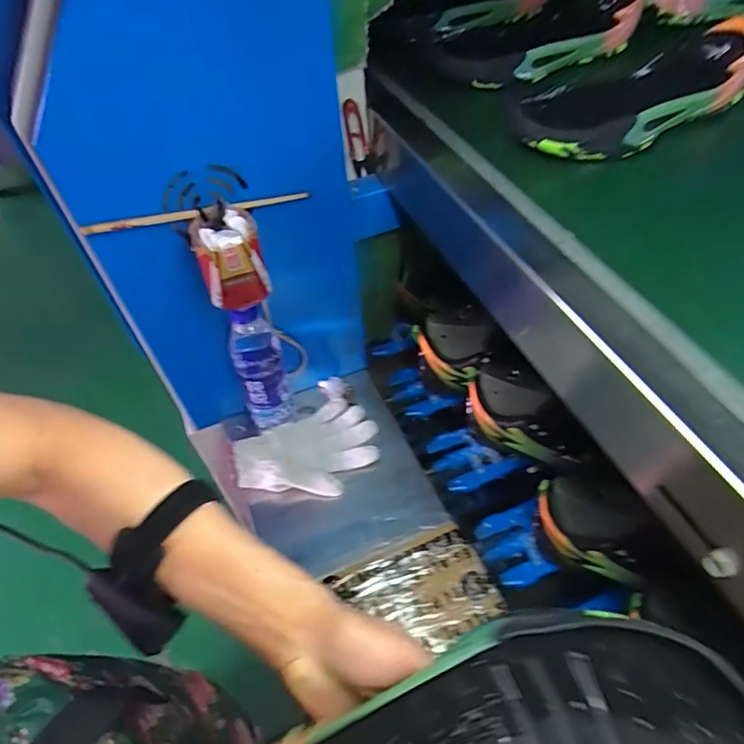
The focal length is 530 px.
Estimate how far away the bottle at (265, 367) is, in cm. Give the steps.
Opposite edges: (243, 309), (276, 426)
True span ≈ 16.4 cm
Apparent span = sqrt((276 - 243)^2 + (426 - 309)^2) = 122 px
Depth = focal length * true span / apparent span = 530 * 16.4 / 122 = 71.2 cm
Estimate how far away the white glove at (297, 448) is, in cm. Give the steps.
Opposite edges: (239, 486), (376, 426)
True span ≈ 20.6 cm
Apparent span = sqrt((376 - 239)^2 + (486 - 426)^2) = 150 px
Depth = focal length * true span / apparent span = 530 * 20.6 / 150 = 72.8 cm
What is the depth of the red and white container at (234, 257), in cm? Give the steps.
Opposite edges: (214, 205), (247, 308)
True span ≈ 11.5 cm
Apparent span = sqrt((247 - 214)^2 + (308 - 205)^2) = 108 px
Depth = focal length * true span / apparent span = 530 * 11.5 / 108 = 56.4 cm
